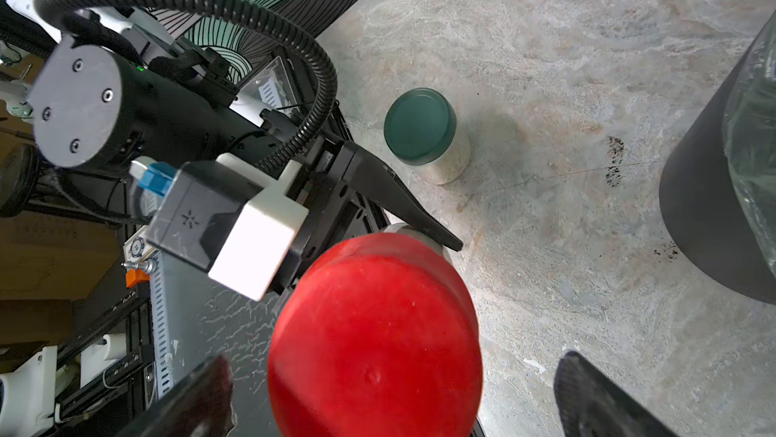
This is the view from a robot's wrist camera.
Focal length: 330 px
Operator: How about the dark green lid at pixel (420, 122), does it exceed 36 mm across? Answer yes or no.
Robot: Yes.
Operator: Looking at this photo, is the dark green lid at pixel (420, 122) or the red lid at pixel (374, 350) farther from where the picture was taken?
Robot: The dark green lid.
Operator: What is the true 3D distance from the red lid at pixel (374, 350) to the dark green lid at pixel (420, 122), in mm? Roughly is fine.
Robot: Around 303 mm.
